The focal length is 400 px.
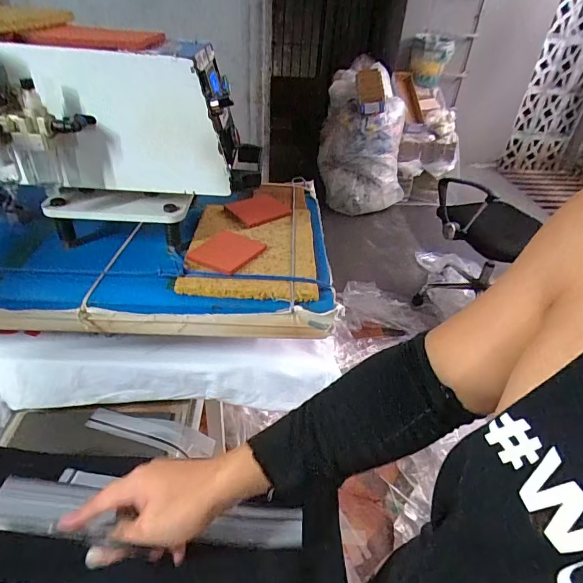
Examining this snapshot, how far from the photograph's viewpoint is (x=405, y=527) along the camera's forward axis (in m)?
1.288

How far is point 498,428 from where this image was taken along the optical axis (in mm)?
212

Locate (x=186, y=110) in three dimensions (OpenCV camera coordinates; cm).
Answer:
(-12.3, -21.2, 47.1)

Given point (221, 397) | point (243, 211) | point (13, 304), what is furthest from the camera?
point (243, 211)

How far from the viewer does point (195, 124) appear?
18.91 inches

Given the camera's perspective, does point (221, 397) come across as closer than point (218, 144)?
No

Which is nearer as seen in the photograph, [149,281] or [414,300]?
[149,281]

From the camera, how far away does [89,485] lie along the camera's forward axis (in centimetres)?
43.4

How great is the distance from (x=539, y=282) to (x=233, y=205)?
1.715 feet

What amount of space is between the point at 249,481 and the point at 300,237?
389 mm

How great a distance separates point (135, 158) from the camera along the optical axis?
1.666 ft

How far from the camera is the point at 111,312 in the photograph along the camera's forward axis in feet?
1.641

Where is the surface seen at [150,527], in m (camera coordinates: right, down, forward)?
(-0.117, 0.196, 0.333)

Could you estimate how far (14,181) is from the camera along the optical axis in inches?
19.62

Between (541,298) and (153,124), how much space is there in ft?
1.462

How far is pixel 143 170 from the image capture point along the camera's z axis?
0.516 meters

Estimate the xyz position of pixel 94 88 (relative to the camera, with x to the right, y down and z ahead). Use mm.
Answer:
(-220, -227, 451)

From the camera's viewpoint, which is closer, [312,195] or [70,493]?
[70,493]

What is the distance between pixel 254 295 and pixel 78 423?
1.103ft

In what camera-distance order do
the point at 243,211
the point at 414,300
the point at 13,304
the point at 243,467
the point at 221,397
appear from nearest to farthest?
the point at 243,467 → the point at 13,304 → the point at 221,397 → the point at 243,211 → the point at 414,300

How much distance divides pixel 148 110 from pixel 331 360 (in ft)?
1.399

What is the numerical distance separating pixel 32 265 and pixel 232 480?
15.44 inches

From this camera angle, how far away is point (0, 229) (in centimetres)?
60.2
